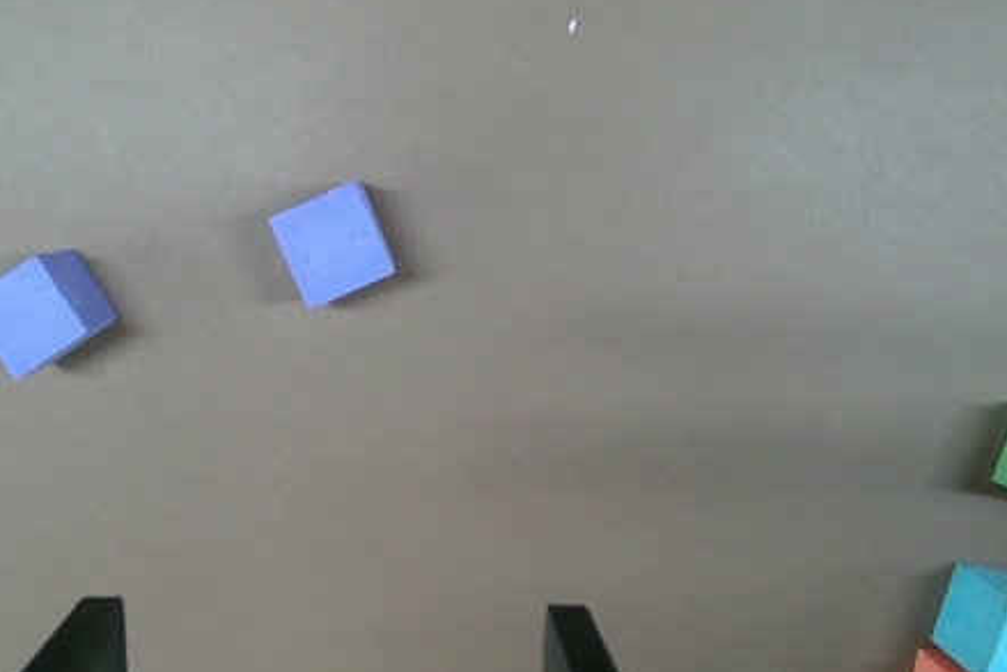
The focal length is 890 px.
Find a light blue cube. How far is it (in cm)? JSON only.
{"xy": [44, 308], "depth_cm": 56.1}
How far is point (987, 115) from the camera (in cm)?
58.4
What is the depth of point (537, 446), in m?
0.625
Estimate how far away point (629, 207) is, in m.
0.599
